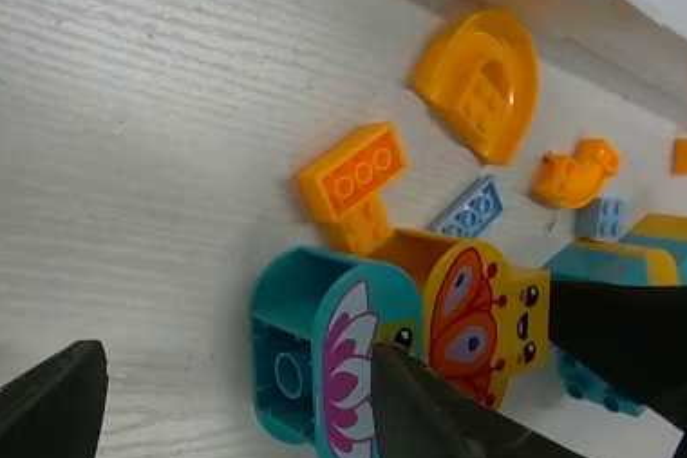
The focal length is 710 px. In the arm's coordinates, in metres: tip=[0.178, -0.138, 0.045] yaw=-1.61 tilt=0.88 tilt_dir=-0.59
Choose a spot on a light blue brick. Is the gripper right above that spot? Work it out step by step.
Light blue brick: pixel (602, 219)
Spot straight below the gripper: (159, 313)
Offset right in the image ~ 0.185 m
Offset up in the image ~ 0.015 m
Image right, in the arm's axes = (cos(yaw), sin(yaw)) = (cos(-1.61), sin(-1.61)) = (-0.039, -0.999)
Image up, in the arm's axes = (-sin(yaw), cos(yaw)) = (0.999, -0.039)
Move = offset right * image right + offset up * image up = 0.185 * (-0.039, -0.999) + 0.015 * (0.999, -0.039) = (0.008, -0.185) m
Goal = tip + move = (0.178, -0.138) + (0.008, -0.185) = (0.186, -0.323) m
Distance to move = sqrt(0.008**2 + (-0.185)**2) = 0.185 m
Lined up (within 0.02 m)? 0.185 >= 0.02, so no
